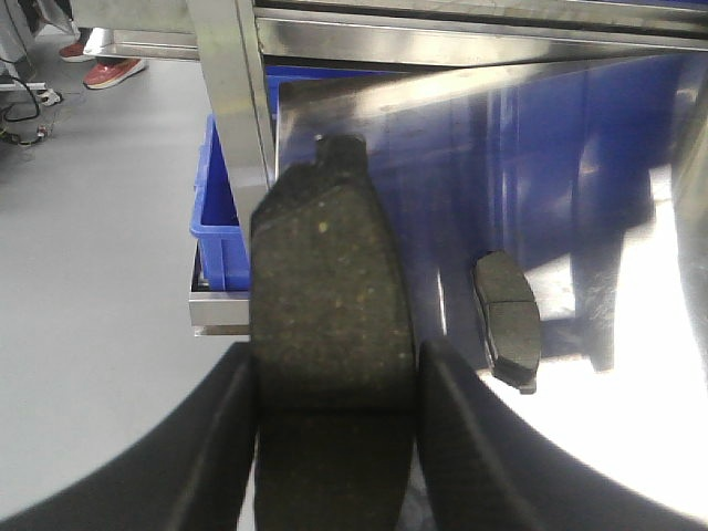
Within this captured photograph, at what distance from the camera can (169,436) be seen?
0.081 meters

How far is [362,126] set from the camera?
1.799ft

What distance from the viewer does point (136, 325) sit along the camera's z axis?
1.362 metres

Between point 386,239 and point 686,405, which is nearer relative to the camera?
point 386,239

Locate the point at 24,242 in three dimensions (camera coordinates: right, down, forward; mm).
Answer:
(-908, 5, 1586)

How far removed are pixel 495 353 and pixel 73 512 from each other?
1.038 feet

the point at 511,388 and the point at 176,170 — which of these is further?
the point at 176,170

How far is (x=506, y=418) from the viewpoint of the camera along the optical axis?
84 millimetres

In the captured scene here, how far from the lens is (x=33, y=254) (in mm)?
1551

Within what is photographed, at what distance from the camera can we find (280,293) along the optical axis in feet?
0.356

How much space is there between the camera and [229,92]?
64.5cm

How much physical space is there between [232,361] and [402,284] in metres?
0.037

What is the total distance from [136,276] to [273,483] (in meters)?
1.474

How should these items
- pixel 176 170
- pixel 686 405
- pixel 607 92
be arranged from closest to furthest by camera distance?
1. pixel 686 405
2. pixel 607 92
3. pixel 176 170

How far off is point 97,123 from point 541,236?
1.964 meters

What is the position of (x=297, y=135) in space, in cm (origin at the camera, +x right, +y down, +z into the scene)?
(-4.4, -11.0, 56.6)

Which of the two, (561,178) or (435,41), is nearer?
(561,178)

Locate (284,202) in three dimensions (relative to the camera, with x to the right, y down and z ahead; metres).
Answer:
(-0.011, -0.008, 0.111)

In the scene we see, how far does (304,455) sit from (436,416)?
0.098 ft

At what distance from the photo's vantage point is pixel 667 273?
1.266 feet

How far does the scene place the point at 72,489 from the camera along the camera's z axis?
0.221 ft

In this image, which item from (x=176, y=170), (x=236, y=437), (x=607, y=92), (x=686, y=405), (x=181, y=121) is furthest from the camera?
(x=181, y=121)

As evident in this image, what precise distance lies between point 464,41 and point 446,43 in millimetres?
19
